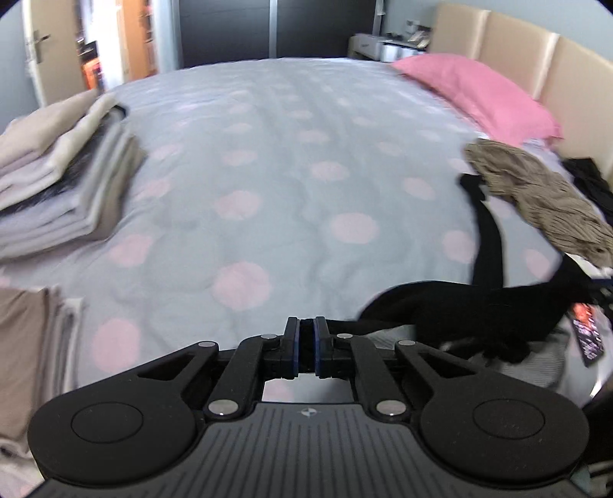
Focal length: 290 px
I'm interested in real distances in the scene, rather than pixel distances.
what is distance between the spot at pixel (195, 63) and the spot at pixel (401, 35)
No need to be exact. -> about 1.68m
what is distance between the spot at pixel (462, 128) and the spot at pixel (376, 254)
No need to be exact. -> about 0.70m
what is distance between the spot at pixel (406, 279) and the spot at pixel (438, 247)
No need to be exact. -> about 0.09m
